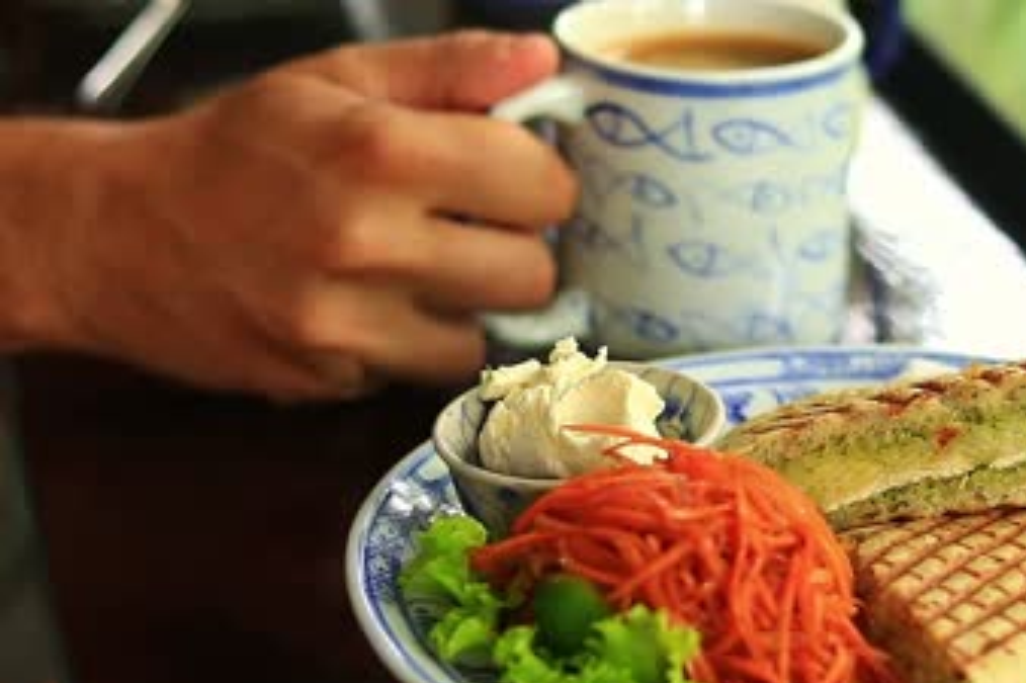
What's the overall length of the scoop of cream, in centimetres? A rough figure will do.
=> 4 cm
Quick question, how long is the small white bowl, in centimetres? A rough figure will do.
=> 7 cm
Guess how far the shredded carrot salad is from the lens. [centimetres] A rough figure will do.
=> 67 cm
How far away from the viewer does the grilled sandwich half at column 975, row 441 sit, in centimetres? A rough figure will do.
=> 73 cm
